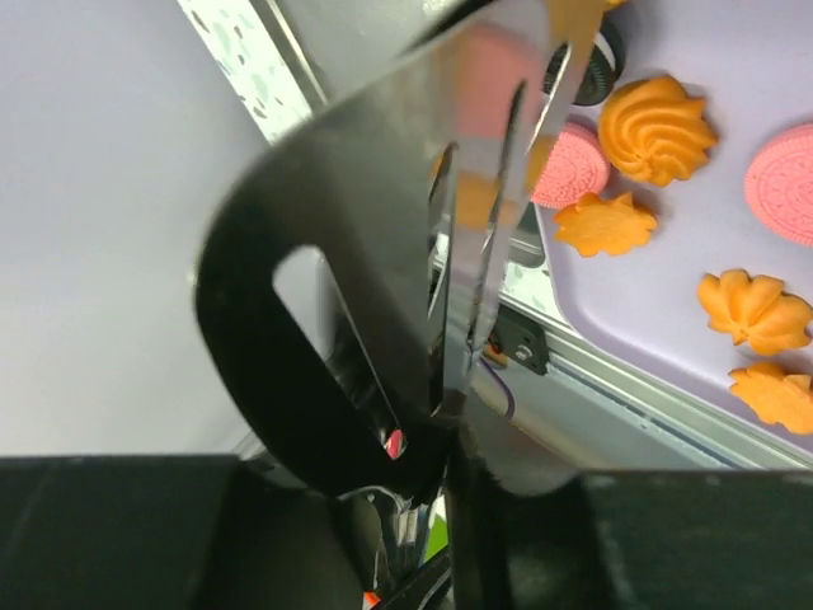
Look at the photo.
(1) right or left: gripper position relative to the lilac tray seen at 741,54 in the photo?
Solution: Left.
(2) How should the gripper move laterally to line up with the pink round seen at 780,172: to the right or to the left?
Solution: Right.
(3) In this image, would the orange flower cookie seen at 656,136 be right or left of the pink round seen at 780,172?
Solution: Left.
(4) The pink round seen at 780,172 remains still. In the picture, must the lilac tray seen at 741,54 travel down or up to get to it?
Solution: Down.
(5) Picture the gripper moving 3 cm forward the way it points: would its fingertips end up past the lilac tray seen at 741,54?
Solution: No.
